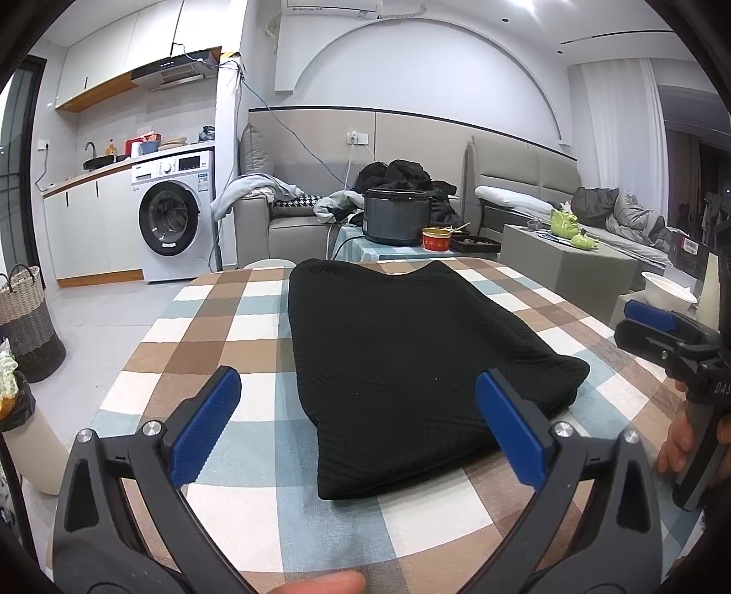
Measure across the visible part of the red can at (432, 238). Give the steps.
Actual size ≈ 13.0 cm
Edge pixels: (421, 238), (450, 240)
Size in the image = √((450 - 421)² + (240 - 238)²) = 29 px
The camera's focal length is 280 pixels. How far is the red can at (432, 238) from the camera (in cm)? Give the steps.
Depth = focal length × actual size / size in the image = 280 × 13.0 / 29 = 125.5 cm
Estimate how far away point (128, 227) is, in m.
1.672
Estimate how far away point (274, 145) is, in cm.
227.0
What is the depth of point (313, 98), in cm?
226.7
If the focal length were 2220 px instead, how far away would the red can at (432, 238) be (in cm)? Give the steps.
Depth = focal length × actual size / size in the image = 2220 × 13.0 / 29 = 995.2 cm
